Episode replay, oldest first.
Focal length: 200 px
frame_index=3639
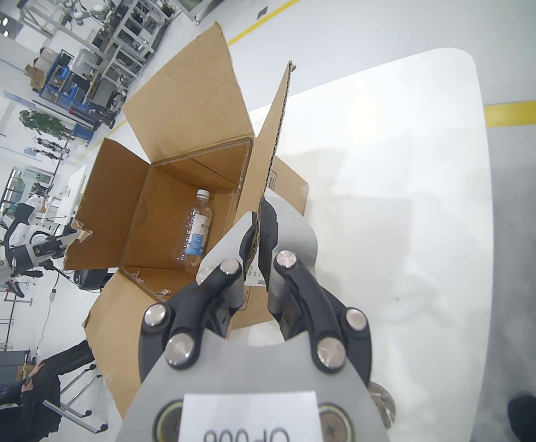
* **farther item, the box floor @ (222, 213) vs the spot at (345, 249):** the box floor @ (222, 213)
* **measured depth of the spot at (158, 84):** 0.277 meters
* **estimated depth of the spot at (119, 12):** 3.008 meters
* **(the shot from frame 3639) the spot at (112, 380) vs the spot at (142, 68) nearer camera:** the spot at (112, 380)
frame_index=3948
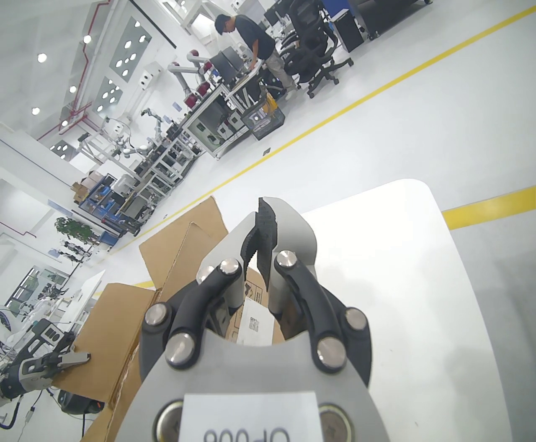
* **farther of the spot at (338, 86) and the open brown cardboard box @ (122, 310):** the spot at (338, 86)
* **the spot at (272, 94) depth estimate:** 3.102 meters
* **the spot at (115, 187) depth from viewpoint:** 4.362 meters
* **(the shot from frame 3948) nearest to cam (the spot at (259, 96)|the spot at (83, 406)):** the spot at (83, 406)
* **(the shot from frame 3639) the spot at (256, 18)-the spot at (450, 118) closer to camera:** the spot at (450, 118)
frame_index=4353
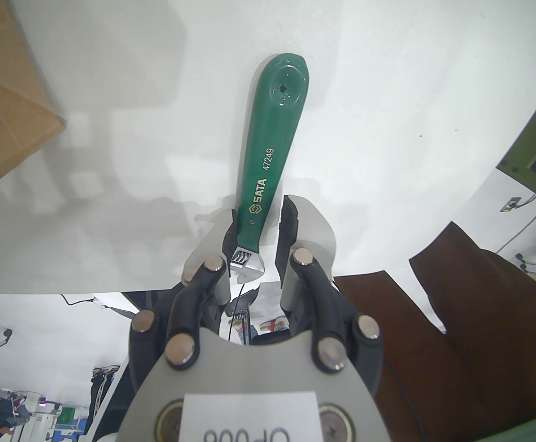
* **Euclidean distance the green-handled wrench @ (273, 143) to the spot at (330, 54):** 0.040 meters
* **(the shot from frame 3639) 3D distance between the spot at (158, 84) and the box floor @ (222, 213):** 0.270 meters
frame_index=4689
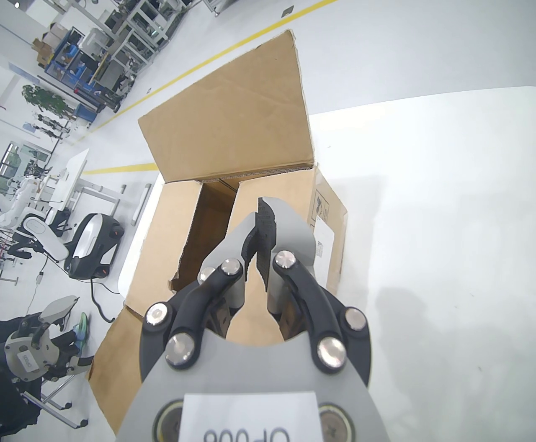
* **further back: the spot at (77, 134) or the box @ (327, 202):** the spot at (77, 134)
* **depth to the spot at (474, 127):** 0.260 meters
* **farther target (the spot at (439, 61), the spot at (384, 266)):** the spot at (439, 61)
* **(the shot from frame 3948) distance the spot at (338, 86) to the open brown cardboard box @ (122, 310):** 2.808 meters
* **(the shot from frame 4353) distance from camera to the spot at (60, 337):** 1.367 meters
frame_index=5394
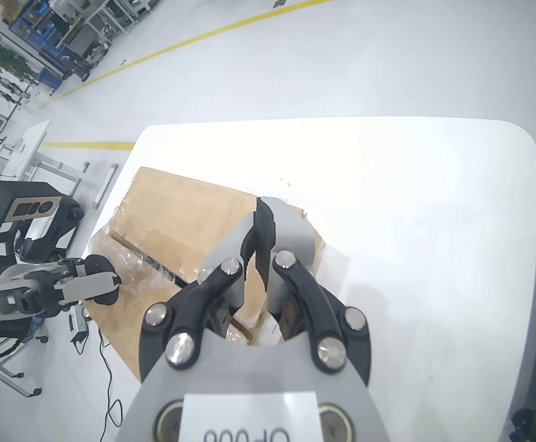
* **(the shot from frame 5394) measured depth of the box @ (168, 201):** 0.286 meters
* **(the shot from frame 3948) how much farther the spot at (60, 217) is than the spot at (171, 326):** 4.284 meters
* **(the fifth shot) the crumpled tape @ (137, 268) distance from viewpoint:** 0.268 meters
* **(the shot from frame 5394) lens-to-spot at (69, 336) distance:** 1.432 meters
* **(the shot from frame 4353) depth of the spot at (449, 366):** 0.311 meters
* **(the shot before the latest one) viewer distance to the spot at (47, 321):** 0.273 meters
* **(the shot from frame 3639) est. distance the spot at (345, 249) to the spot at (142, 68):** 5.070 meters
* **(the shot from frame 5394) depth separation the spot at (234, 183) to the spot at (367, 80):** 0.650 meters
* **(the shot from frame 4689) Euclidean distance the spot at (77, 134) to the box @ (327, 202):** 6.226 meters
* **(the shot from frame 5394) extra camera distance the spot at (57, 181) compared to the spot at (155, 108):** 0.387 meters
